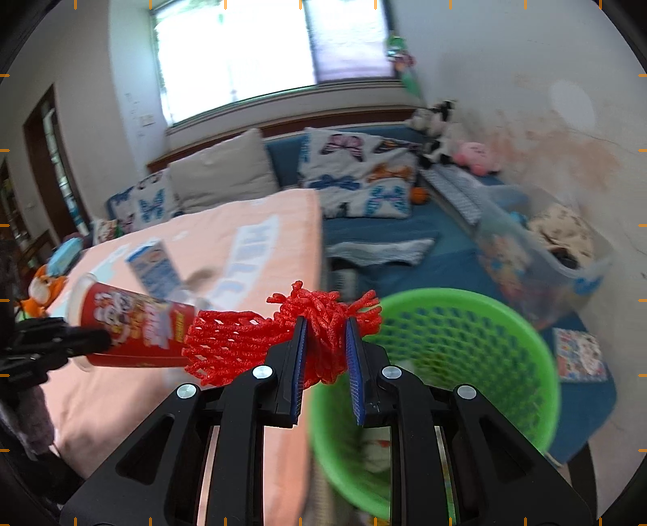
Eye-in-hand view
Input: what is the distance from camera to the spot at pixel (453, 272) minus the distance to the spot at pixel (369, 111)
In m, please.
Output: About -0.652 m
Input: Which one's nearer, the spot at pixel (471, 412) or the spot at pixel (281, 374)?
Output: The spot at pixel (471, 412)
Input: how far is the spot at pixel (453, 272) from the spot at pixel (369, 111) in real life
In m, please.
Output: About 1.199 m
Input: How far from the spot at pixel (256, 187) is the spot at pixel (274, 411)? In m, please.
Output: About 1.245 m
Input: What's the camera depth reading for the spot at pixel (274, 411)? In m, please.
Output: About 0.064 m
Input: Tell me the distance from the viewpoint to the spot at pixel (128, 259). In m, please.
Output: About 0.271 m
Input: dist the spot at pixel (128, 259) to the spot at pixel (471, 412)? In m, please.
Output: About 0.390 m
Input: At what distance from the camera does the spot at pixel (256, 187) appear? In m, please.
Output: About 1.189 m
